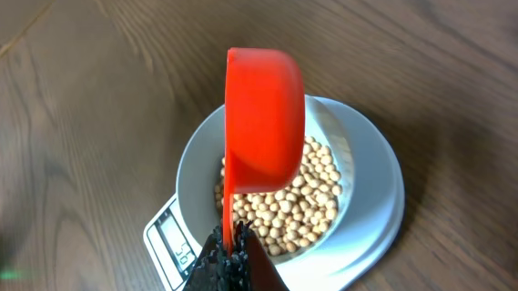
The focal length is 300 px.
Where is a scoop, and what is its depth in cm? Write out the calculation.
Pixel: (264, 85)
Opposite edges: (225, 150), (301, 151)
Size in the image = √((301 − 225)² + (151 − 150)²) = 76 px
True size ≈ 2.7 cm
Distance = focal length × true size / size in the image = 300 × 2.7 / 76 = 10.7 cm
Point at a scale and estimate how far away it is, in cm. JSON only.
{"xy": [319, 275], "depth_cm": 19.2}
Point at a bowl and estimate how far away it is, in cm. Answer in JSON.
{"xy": [199, 168], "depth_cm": 22.9}
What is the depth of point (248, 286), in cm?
6.4
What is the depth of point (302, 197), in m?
0.204
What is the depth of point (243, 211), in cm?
21.8
